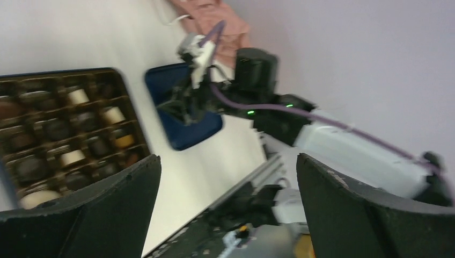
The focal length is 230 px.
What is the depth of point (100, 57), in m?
0.416
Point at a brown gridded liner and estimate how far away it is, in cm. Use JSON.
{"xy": [59, 83], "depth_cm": 32.2}
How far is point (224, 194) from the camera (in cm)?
59.8
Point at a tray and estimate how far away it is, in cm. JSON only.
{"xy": [185, 136], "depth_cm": 53.1}
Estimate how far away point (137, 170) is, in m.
0.113
